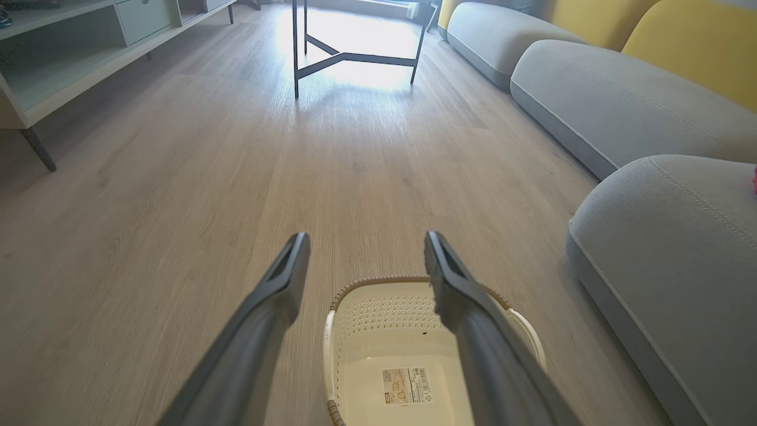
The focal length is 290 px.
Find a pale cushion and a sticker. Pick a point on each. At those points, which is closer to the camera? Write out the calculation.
Pale cushion: at (492, 31), depth ≈ 176.4 cm
Sticker: at (406, 380), depth ≈ 49.6 cm
Compare the depths: 49.6 < 176.4
Closer: sticker
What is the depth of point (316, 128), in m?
1.13
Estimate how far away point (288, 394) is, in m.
0.47
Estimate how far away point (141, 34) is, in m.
1.07
